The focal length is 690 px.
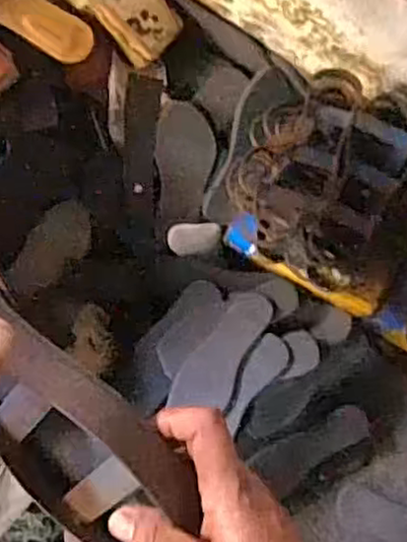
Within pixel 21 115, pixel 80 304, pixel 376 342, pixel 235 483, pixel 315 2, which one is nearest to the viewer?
pixel 235 483

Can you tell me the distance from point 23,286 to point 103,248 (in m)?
0.140

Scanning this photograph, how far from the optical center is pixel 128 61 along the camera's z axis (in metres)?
1.016

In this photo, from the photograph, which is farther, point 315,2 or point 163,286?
point 163,286

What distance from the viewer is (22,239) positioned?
3.449ft

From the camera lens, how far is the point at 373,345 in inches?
48.91

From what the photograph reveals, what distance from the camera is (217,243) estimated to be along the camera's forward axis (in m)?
1.142

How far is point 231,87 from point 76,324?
449 millimetres

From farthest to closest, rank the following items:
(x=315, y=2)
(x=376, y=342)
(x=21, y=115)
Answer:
1. (x=376, y=342)
2. (x=21, y=115)
3. (x=315, y=2)

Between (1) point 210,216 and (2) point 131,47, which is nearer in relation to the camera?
(2) point 131,47

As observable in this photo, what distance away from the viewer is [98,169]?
3.526 feet

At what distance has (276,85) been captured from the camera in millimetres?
1044

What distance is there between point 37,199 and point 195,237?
0.853 ft

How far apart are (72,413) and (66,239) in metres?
0.733

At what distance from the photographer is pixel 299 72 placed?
1031mm

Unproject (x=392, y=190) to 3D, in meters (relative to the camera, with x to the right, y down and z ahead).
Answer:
(0.251, -0.107, 0.921)

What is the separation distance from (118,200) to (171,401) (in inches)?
13.50

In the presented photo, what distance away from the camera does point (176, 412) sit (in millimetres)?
409

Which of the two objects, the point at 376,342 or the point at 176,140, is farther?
the point at 376,342

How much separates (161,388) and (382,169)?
507 millimetres

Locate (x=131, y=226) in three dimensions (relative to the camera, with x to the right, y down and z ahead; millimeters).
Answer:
(-117, -73, 1116)

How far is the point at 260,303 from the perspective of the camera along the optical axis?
114.3 centimetres

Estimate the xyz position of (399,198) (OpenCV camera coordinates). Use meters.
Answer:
(0.261, -0.097, 0.925)
